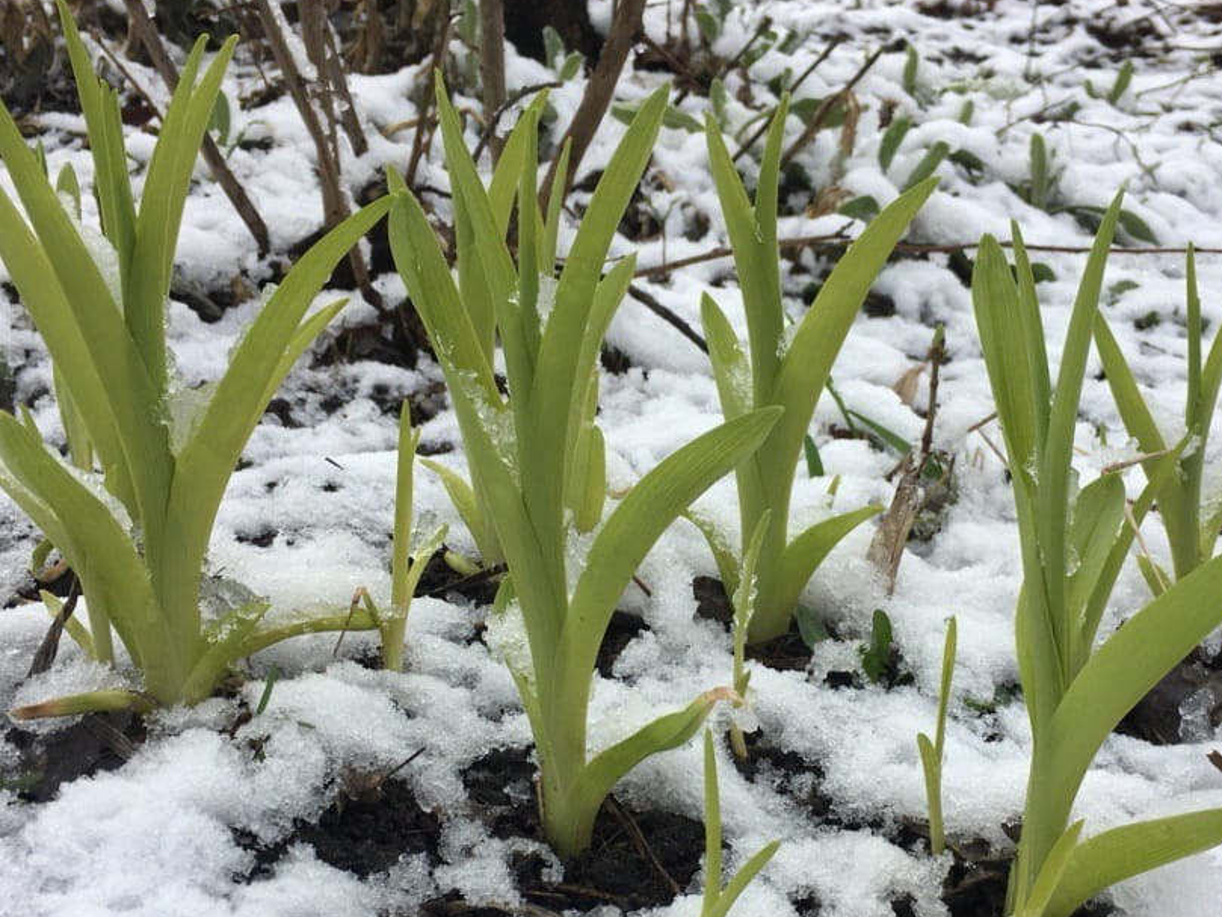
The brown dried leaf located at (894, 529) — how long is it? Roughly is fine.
2 inches
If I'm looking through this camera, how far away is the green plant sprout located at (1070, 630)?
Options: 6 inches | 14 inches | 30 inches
14 inches
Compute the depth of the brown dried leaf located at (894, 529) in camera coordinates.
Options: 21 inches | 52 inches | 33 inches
21 inches
